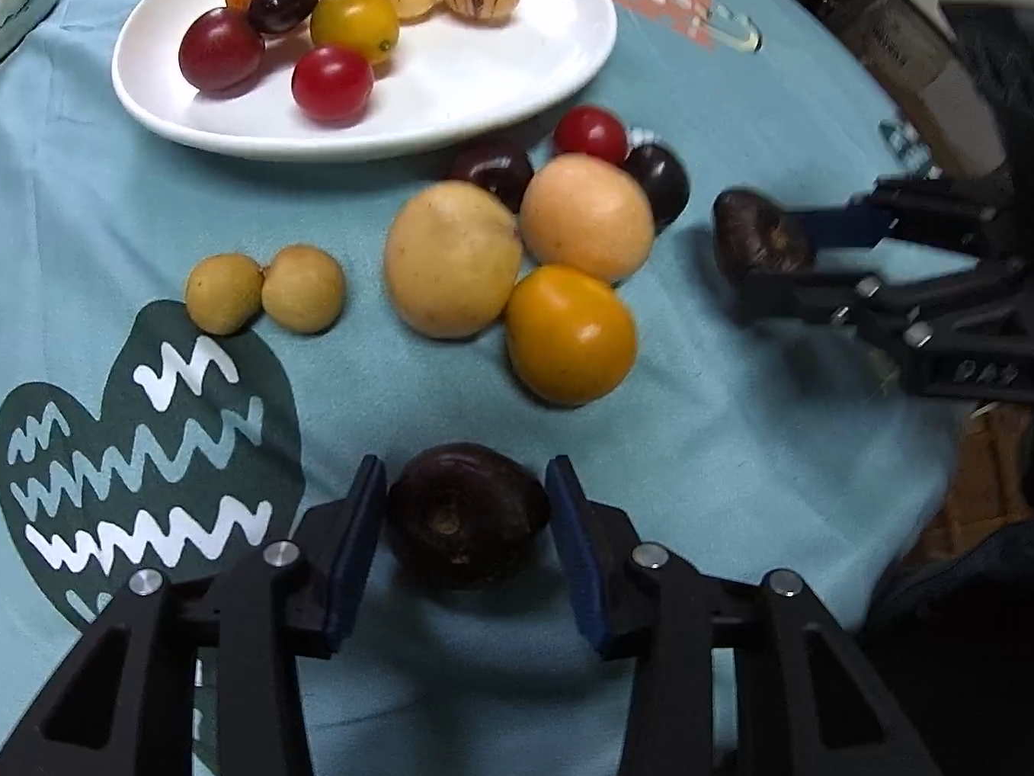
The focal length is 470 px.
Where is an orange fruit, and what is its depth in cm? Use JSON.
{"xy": [571, 335], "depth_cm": 12.3}
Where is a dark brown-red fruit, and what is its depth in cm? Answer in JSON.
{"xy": [465, 511], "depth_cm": 11.1}
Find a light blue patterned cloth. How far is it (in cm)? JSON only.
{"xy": [465, 721], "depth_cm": 10.9}
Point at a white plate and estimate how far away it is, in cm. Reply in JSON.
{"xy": [457, 78], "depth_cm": 18.4}
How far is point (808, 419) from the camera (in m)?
0.154
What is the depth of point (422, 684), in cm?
11.3
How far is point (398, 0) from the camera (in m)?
0.177
